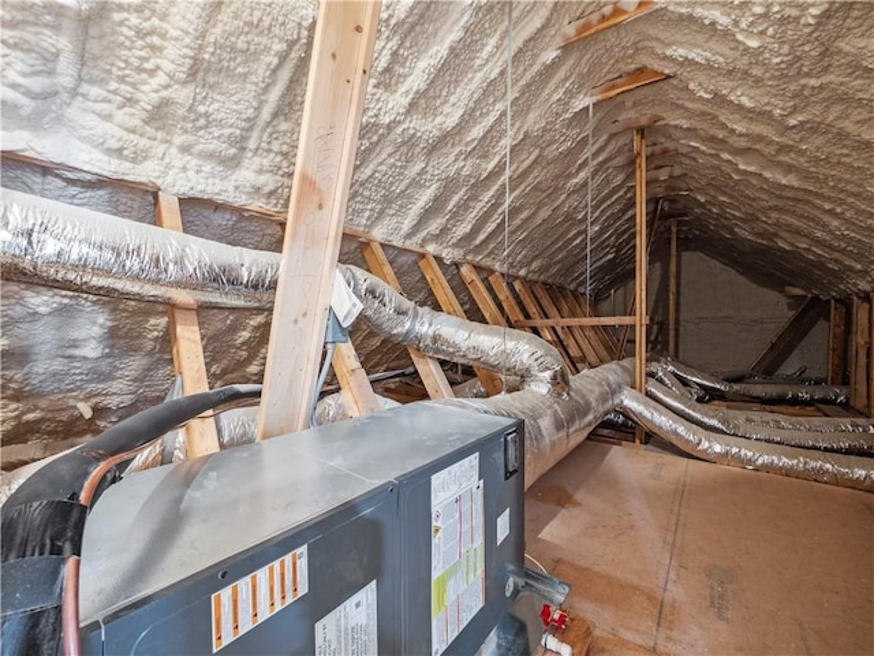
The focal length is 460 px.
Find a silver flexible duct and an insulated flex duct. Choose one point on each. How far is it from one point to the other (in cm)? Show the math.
Silver flexible duct: pixel (755, 429), depth ≈ 293.6 cm
Insulated flex duct: pixel (759, 387), depth ≈ 457.5 cm
Gap in the image plane ≈ 116.8 cm
Depth gap = 457.5 − 293.6 = 163.9 cm
Distance = √(gap in the image plane² + depth gap²) = √(116.8² + 163.9²) = 201.3 cm
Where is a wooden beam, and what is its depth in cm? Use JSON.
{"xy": [639, 269], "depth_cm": 317.3}
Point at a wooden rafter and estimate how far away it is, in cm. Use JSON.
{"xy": [187, 347], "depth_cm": 162.2}
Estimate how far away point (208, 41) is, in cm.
151.2
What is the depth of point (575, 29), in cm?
207.0
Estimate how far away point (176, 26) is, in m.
1.45
